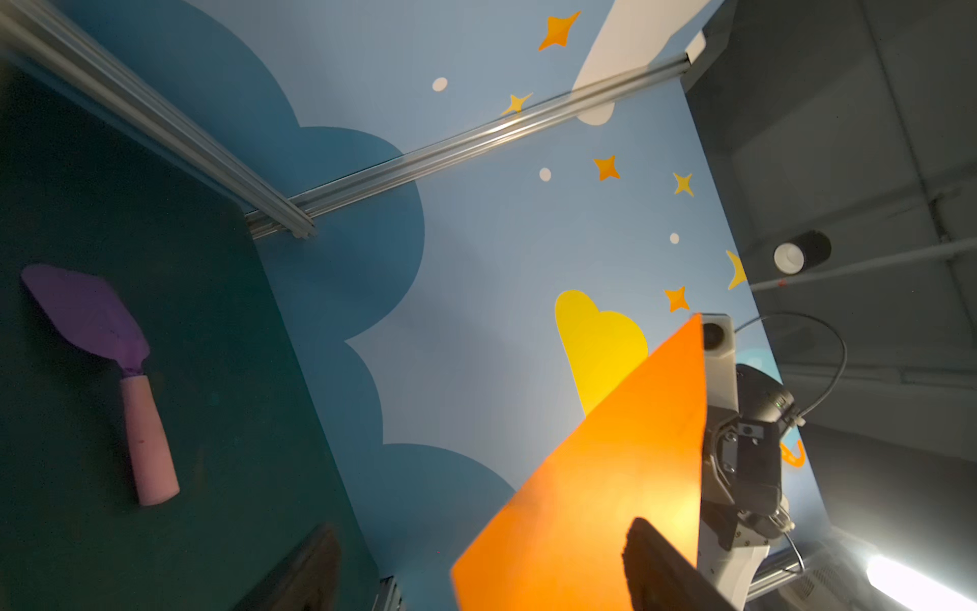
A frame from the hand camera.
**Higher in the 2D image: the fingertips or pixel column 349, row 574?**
the fingertips

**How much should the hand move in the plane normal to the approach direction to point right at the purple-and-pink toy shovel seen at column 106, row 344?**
297 mm left / 44 mm down

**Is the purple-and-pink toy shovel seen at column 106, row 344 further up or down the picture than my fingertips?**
up

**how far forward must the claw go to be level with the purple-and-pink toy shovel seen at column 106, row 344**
180 mm

